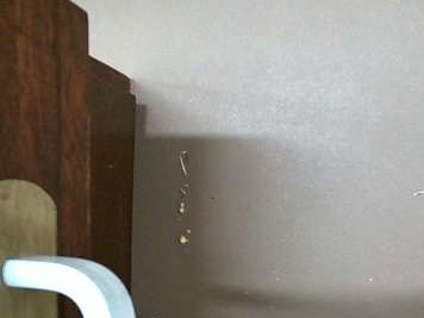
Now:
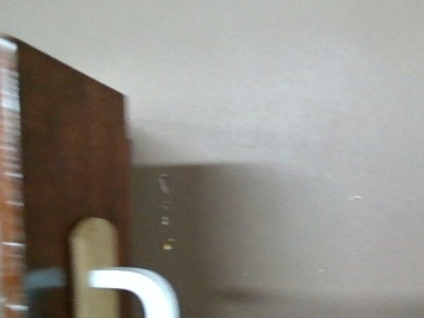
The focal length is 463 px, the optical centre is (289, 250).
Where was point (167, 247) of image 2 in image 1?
[183, 239]
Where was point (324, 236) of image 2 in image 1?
[376, 236]
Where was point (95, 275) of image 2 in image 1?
moved
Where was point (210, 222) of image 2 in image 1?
[237, 211]
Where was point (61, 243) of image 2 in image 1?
moved
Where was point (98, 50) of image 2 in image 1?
out of view
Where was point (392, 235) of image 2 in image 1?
out of view
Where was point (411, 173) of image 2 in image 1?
out of view
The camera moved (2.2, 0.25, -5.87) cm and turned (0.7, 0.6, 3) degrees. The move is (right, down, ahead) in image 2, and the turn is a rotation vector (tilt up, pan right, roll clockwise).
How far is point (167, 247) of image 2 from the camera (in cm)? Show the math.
In image 1: (183, 239)
Lens distortion: small
Without the rotation = (183, 239) rotated by (-0.7, -0.6, -3) degrees = (178, 250)
Shift in x = 178 - 167 = 11 px
Pixels from centre = 178 - 289 = -111 px
Depth = (focal length * move right - pixels from centre * move ahead) / shift = (463 * 2.2 - (-111) * (-5.87)) / 11 = (1018.6 - 651.57) / 11 = 367.03 / 11 = 33.4 cm
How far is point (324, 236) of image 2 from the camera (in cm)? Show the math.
In image 1: (376, 236)
Lens distortion: small
Without the rotation = (376, 236) rotated by (-0.7, -0.6, -3) degrees = (370, 237)
Shift in x = 370 - 324 = 46 px
Pixels from centre = 370 - 289 = 81 px
Depth = (focal length * move right - pixels from centre * move ahead) / shift = (463 * 2.2 - 81 * (-5.87)) / 46 = (1018.6 - (-475.47)) / 46 = 1494.07 / 46 = 32.5 cm
